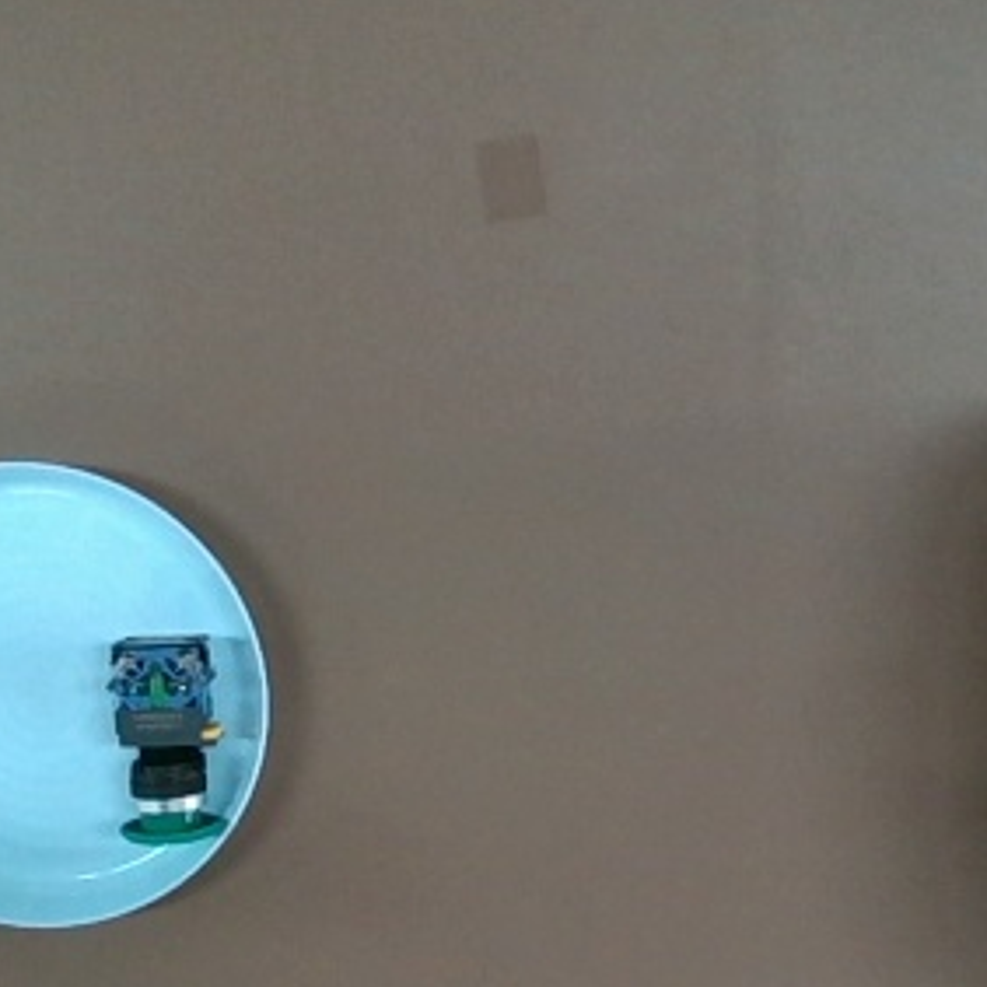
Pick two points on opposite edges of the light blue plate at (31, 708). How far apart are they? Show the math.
Actual span ≈ 18.3 cm
Edges: (31, 463), (31, 925)
Span in pixels = 925 − 463 = 462 px
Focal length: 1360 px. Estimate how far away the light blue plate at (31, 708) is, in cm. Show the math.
Depth = focal length × actual span ÷ span in pixels = 1360 × 18.3 ÷ 462 = 53.9 cm
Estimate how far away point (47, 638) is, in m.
0.532
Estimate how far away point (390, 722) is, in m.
0.538
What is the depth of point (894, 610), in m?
0.529
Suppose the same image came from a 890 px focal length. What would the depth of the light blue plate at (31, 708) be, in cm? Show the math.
Depth = focal length × actual span ÷ span in pixels = 890 × 18.3 ÷ 462 = 35.3 cm
